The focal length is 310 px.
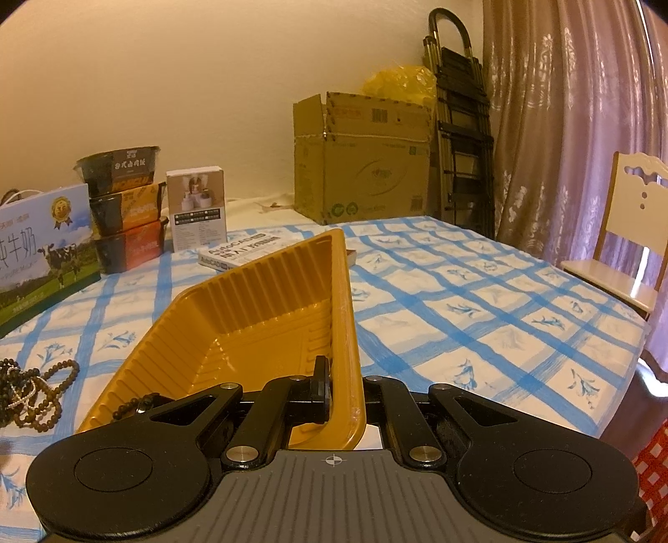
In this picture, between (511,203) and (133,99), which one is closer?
(133,99)

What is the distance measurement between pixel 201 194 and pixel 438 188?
3.986 feet

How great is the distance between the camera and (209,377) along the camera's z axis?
0.863 ft

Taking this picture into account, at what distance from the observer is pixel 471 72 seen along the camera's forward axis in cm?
139.3

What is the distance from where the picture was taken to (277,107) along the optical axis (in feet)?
3.804

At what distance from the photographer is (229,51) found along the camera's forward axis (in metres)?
0.965

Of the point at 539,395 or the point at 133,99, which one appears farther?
the point at 133,99

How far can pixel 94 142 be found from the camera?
860 mm

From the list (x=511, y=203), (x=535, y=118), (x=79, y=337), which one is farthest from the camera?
(x=511, y=203)

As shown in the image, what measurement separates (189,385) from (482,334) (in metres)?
0.352

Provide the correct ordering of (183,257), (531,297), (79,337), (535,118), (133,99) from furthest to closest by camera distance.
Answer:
(535,118), (133,99), (183,257), (531,297), (79,337)

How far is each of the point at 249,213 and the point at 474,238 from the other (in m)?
0.743

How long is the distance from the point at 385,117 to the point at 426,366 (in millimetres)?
803

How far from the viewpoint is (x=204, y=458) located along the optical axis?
0.170 feet

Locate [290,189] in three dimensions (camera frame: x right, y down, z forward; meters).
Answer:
(-0.190, -0.438, 1.324)

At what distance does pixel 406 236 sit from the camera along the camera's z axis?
804mm

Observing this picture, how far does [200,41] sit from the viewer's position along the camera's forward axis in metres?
0.892

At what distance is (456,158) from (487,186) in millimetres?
313

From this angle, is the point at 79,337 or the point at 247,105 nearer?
the point at 79,337

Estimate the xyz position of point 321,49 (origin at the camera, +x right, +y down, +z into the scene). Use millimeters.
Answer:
(-55, -1092, 1116)

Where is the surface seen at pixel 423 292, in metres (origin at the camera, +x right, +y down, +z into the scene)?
(0.146, 0.005, 0.495)

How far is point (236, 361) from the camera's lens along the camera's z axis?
0.908 ft

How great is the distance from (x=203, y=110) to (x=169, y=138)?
17.6 centimetres
